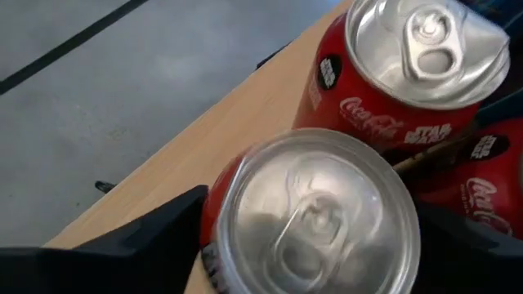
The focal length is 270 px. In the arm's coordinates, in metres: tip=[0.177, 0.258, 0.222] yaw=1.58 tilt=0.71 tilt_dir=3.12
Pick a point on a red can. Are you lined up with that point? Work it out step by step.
Red can: at (315, 216)
Going straight down, the gripper lands at: (288, 195)
Gap right in the image ≈ 0.003 m
Gap up in the image ≈ -0.012 m
Image right, in the arm's axes = (cos(yaw), sin(yaw)) = (cos(1.58), sin(1.58)) = (-0.009, 1.000)
Image up, in the arm's axes = (-sin(yaw), cos(yaw)) = (-1.000, -0.009)
Move = gap right × image right + gap up × image up = 0.003 × (-0.009, 1.000) + (-0.012) × (-1.000, -0.009) = (0.012, 0.003) m
New position = tip + move = (0.177, 0.258) + (0.012, 0.003) = (0.189, 0.261) m
Length of the move = √(0.012² + 0.003²) = 0.012 m
Lined up (within 0.02 m)? 0.012 < 0.02, so yes
